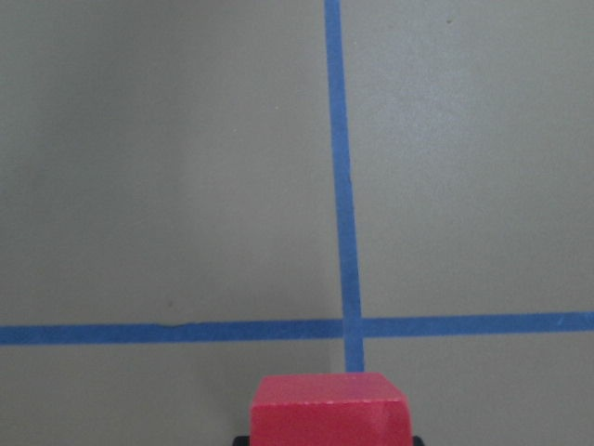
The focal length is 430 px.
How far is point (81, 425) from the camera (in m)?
0.217
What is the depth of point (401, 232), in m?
0.240
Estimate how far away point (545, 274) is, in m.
0.234
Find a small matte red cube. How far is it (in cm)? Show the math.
Position in the image: (329, 409)
Edge pixels: (251, 409), (408, 409)
Apparent span = 408 - 251 = 157 px
Real span ≈ 5.2 cm
Distance from the camera = focal length · real span / apparent span = 430 · 5.2 / 157 = 14.2 cm
